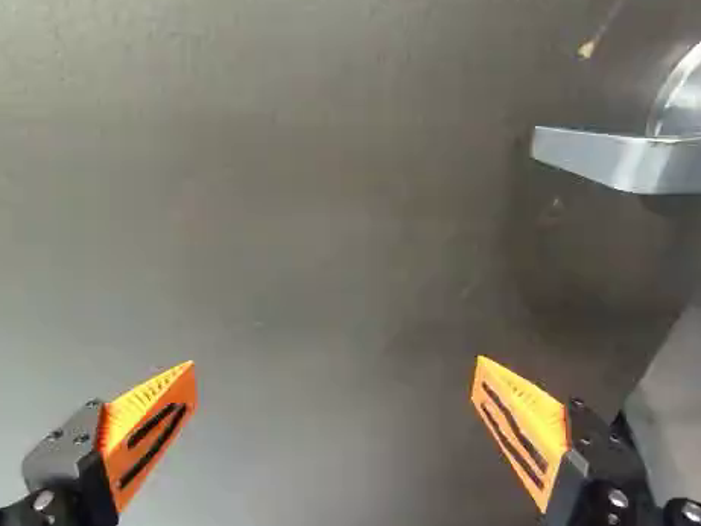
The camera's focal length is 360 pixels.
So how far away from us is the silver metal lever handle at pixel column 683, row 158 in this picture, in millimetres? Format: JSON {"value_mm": 166}
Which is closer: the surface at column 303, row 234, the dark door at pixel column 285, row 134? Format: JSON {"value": "dark door at pixel column 285, row 134"}
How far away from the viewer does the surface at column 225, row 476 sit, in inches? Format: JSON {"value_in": 12}
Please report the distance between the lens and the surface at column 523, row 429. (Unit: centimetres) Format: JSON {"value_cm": 14}
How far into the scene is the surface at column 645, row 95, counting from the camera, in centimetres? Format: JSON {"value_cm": 22}
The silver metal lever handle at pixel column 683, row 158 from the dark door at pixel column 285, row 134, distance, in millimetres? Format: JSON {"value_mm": 181}
